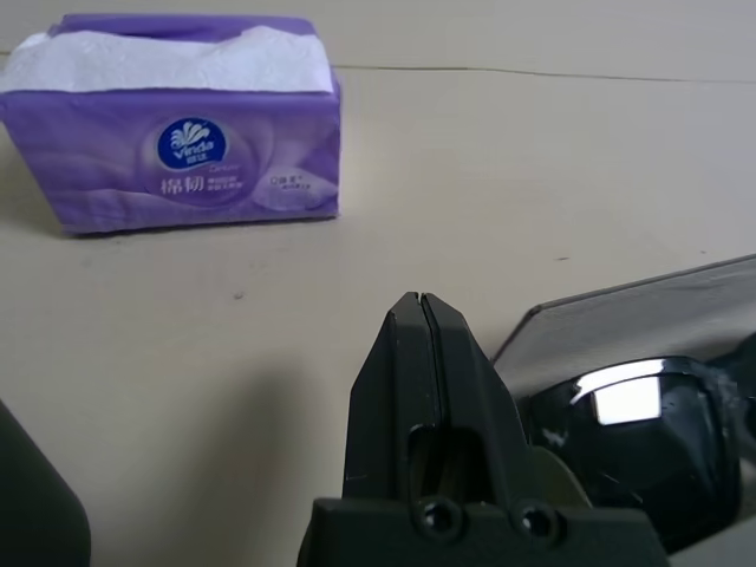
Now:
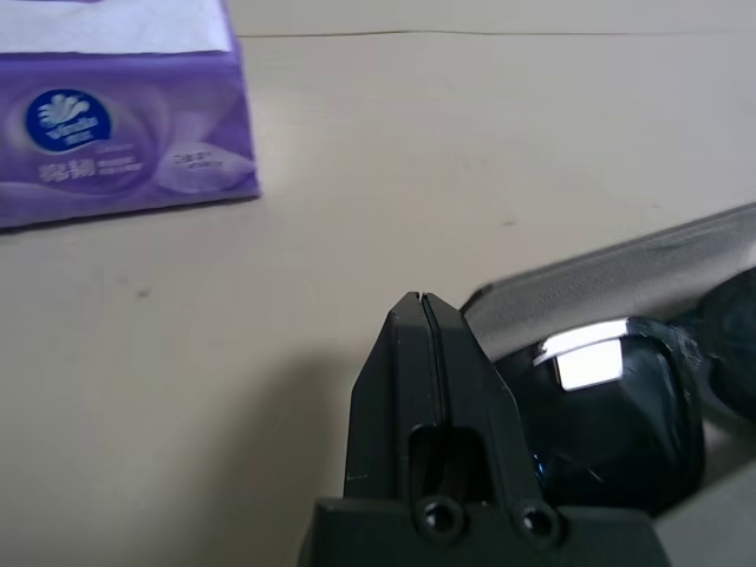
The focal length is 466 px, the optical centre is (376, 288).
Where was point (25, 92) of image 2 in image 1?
[163, 119]
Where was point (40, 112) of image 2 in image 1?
[172, 136]
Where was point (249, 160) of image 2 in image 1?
[334, 184]
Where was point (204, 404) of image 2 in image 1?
[290, 398]
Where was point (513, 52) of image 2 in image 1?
[573, 94]
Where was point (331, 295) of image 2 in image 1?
hidden
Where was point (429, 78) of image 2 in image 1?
[492, 115]
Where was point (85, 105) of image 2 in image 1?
[206, 131]
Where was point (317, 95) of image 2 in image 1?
[389, 126]
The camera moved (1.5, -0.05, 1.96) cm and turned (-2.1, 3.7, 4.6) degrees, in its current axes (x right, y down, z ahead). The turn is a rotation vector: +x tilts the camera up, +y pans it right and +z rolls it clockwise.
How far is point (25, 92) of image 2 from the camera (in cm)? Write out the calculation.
In image 1: (163, 119)
Lens distortion: small
Corrected for the turn = (163, 119) rotated by (2.1, -3.7, -4.6) degrees = (108, 113)
Parallax in x = 108 - 25 = 83 px
Pixels from centre = 108 - 376 = -268 px
Depth = (focal length · move right - pixels from centre · move ahead) / parallax = (466 · 1.5 - (-268) · 1.96) / 83 = (699 - (-525.28)) / 83 = 1224.28 / 83 = 14.8 cm
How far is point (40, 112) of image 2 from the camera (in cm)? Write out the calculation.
In image 1: (172, 136)
Lens distortion: small
Corrected for the turn = (172, 136) rotated by (2.1, -3.7, -4.6) degrees = (119, 131)
Parallax in x = 119 - 40 = 79 px
Pixels from centre = 119 - 376 = -257 px
Depth = (focal length · move right - pixels from centre · move ahead) / parallax = (466 · 1.5 - (-257) · 1.96) / 79 = (699 - (-503.72)) / 79 = 1202.72 / 79 = 15.2 cm
